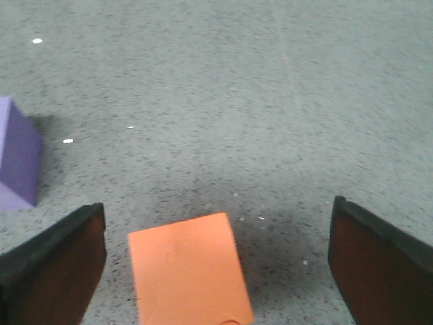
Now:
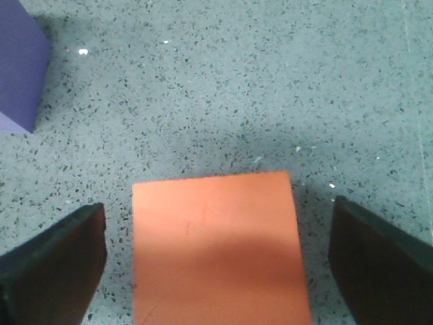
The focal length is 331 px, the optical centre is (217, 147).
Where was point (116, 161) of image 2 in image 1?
hidden
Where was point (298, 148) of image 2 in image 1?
[235, 194]
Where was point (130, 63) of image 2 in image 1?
[105, 146]
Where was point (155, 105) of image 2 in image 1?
[129, 175]
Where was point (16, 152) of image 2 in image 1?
[25, 224]
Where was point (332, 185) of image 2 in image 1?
[262, 218]
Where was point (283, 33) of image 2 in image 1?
[215, 113]
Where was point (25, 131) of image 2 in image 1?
[30, 206]
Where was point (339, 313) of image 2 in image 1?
[275, 306]
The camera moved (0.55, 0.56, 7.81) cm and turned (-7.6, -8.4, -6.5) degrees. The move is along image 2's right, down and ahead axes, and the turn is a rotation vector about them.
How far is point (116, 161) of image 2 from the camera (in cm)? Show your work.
Same point in image 1: hidden, so can't triangulate
Estimated depth: about 18.7 cm
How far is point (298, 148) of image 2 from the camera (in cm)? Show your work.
Same point in image 1: (235, 194)
Lens distortion: small
With the camera's turn undone = (235, 194) rotated by (7.6, 8.4, 6.5) degrees = (281, 155)
Parallax in x = 281 - 298 = -17 px
Pixels from centre = 281 - 217 = 64 px
Depth = (focal length * move right - pixels from centre * move ahead) / parallax = (331 * 0.55 - 64 * 7.81) / (-17) = (182.05 - 499.84) / (-17) = -317.79 / (-17) = 18.7 cm
